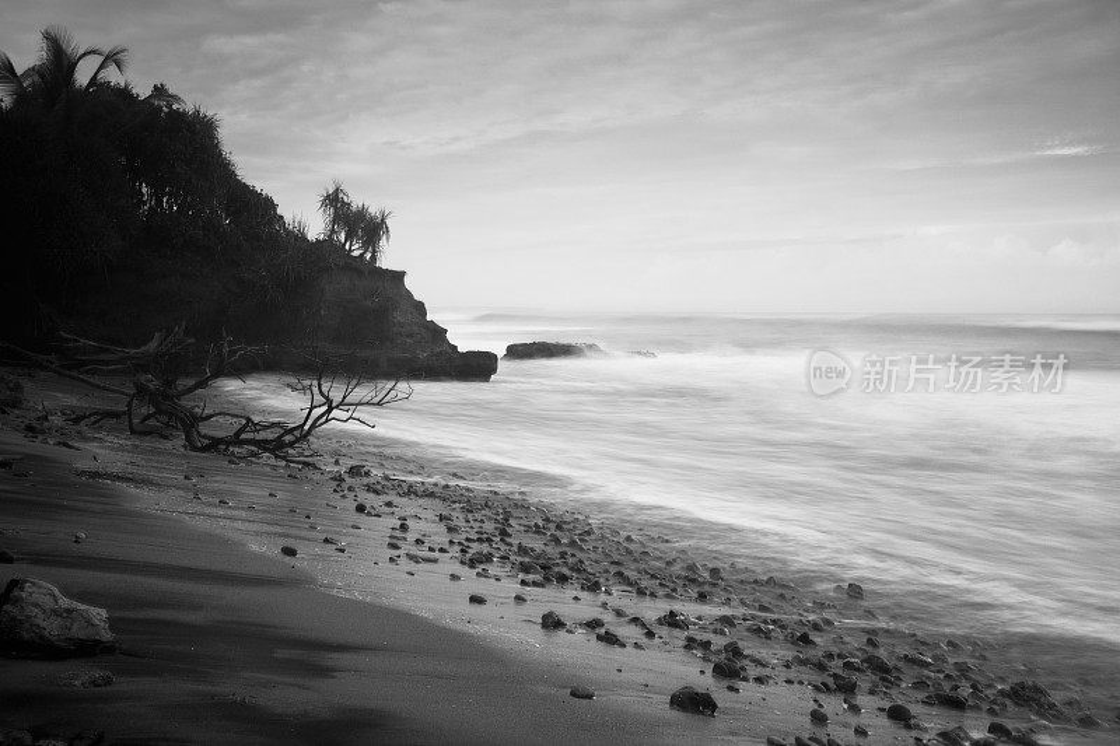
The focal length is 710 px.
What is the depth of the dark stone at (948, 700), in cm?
416.0
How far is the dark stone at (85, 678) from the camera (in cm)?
243.5
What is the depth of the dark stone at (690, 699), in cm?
336.5
